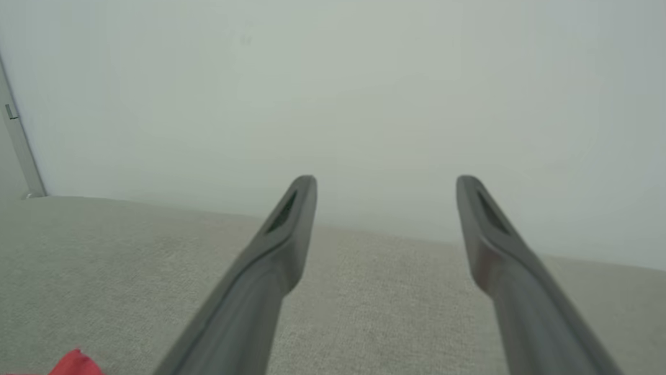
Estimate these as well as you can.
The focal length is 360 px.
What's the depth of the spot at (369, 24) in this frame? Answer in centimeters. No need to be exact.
54 cm
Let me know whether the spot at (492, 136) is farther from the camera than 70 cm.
no
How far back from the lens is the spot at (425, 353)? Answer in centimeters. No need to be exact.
29 cm
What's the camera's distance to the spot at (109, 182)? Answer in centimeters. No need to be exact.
89 cm
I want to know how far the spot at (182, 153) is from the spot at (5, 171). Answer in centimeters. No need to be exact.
50 cm
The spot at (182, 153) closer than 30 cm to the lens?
no
